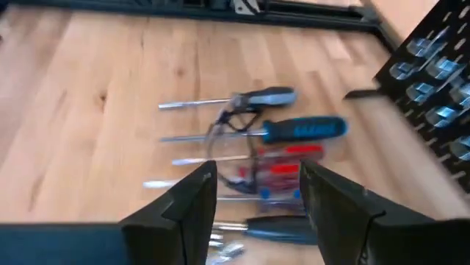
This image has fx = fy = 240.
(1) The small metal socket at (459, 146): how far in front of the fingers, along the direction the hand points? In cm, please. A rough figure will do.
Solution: 17 cm
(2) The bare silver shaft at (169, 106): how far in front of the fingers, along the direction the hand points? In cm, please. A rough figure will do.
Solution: 23 cm
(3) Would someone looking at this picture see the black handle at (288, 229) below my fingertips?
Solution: yes
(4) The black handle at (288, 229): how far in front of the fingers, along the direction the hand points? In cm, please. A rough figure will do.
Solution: 10 cm
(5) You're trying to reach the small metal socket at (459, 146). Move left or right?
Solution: right
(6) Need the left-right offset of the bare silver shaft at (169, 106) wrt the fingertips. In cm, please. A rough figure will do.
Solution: left by 10 cm
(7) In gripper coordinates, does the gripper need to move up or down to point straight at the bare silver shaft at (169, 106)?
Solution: down
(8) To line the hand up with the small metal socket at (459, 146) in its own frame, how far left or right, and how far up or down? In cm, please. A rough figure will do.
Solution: right by 27 cm / down by 6 cm
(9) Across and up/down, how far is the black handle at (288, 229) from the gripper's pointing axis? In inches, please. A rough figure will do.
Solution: right by 2 in / down by 5 in
